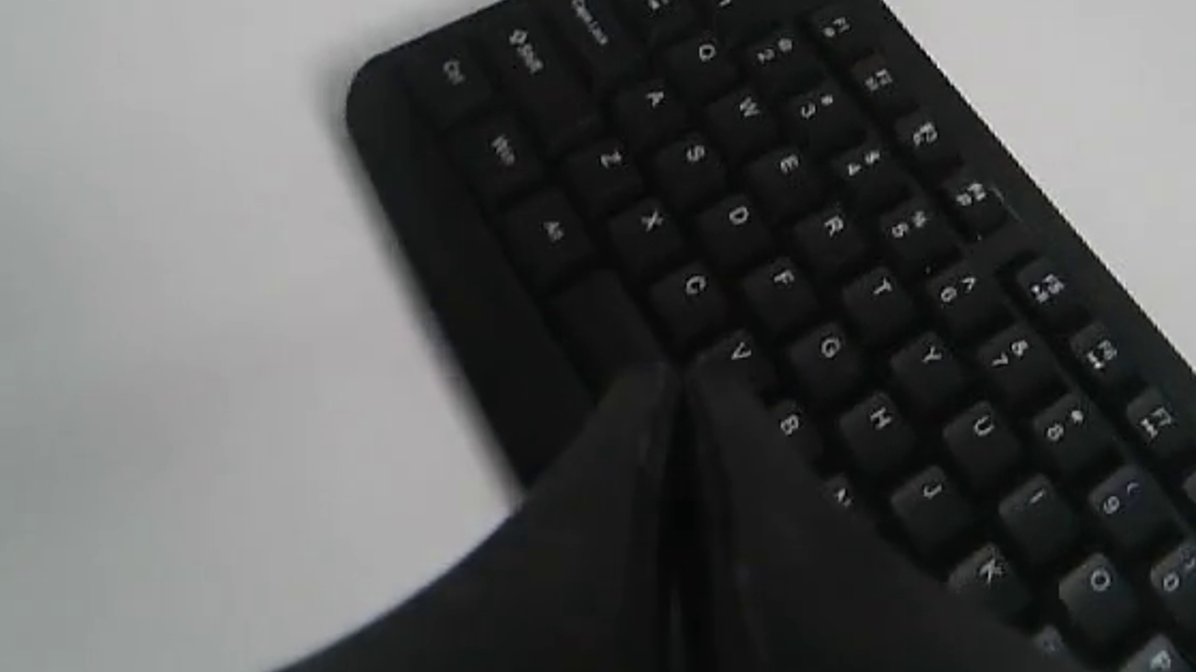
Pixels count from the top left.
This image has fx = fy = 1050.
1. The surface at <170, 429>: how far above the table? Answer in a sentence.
Measured up from the table, the surface at <170, 429> is at 0.0 in.
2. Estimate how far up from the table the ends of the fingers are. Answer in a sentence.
The tool tip's height over the table is 4.8 in.
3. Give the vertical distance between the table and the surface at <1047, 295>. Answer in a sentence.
The surface at <1047, 295> is 0.9 in above the table.
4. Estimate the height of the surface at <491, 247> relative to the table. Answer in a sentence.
Relative to the table, the height of the surface at <491, 247> is 0.6 in.
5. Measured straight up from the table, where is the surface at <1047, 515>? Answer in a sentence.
Measured up from the table, the surface at <1047, 515> is at 0.9 in.
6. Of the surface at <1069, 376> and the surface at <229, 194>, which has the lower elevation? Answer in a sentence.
The one that's lower is the surface at <229, 194>.
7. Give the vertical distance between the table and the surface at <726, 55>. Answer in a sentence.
Relative to the table, the height of the surface at <726, 55> is 0.8 in.
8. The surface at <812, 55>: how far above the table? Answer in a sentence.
Measured up from the table, the surface at <812, 55> is at 0.8 in.
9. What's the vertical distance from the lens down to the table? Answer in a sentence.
The lens's height over the table is 9.6 in.
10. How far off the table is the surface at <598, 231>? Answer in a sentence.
Relative to the table, the height of the surface at <598, 231> is 0.7 in.
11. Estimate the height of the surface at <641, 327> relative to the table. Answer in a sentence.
Measured up from the table, the surface at <641, 327> is at 0.8 in.
